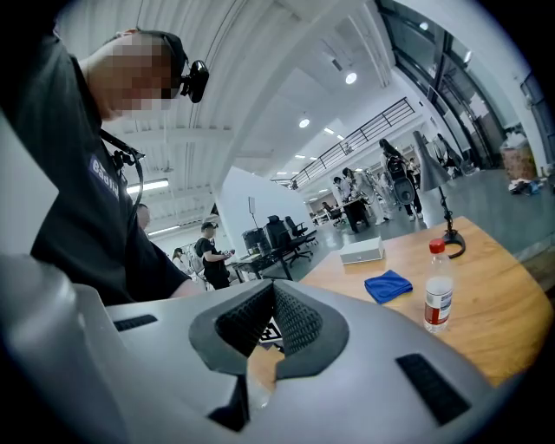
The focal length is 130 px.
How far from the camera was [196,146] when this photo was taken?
1882 millimetres

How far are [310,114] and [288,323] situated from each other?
4316 millimetres

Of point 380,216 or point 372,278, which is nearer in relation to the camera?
point 372,278

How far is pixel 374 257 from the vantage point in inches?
24.18

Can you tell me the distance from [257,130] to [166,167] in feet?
7.618

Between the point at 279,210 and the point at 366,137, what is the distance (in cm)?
480.9

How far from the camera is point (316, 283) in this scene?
0.701 metres

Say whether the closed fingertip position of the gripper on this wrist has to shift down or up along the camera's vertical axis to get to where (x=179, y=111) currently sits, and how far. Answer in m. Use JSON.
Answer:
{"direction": "up", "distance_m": 1.426}

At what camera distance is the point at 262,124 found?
2.804m

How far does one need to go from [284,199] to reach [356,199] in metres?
2.330

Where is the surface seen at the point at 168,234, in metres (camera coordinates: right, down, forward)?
(-3.533, 0.513, 3.575)

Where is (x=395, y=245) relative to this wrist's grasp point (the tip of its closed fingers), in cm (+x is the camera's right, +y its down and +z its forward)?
(72.2, 10.8, 51.2)

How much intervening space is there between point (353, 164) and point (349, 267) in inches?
233.68

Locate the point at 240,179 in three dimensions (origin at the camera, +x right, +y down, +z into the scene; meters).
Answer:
(-1.036, -1.127, 3.628)

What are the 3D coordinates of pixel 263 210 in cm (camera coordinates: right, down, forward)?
(-39.2, -25.4, 380.9)

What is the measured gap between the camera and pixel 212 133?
5.576 feet

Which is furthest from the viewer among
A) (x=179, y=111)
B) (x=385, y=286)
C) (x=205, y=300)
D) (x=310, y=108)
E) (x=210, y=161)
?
(x=310, y=108)

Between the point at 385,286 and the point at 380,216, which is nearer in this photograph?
the point at 385,286

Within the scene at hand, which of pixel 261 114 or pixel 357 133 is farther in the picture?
pixel 357 133

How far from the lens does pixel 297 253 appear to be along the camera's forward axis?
8.953 feet

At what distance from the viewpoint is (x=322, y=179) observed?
521.1cm

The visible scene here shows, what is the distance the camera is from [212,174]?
291.6 cm

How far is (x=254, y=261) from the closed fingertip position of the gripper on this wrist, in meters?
1.780

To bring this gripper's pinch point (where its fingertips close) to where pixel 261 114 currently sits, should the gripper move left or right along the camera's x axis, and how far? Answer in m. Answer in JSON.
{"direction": "left", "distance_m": 0.205}

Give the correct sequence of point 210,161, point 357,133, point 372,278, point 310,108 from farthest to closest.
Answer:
point 357,133 > point 310,108 > point 210,161 > point 372,278

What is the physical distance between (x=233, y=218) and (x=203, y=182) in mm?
1216

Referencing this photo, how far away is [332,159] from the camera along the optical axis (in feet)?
17.100
